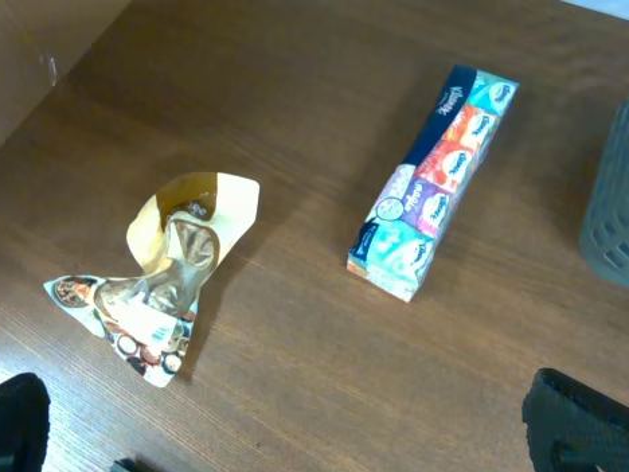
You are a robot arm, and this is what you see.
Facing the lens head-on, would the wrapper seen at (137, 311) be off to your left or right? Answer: Right.
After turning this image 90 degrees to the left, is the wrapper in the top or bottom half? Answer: Bottom.
